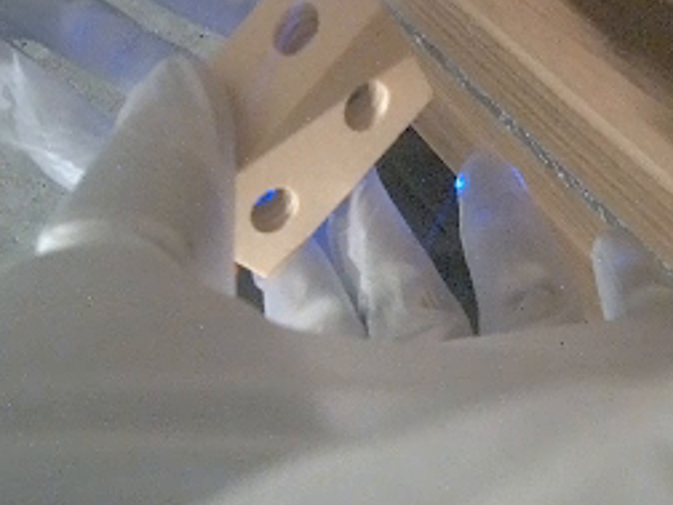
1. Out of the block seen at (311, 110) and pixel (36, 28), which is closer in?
the block seen at (311, 110)
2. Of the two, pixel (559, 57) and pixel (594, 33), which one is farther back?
pixel (559, 57)
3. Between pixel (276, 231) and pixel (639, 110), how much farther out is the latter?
3 inches
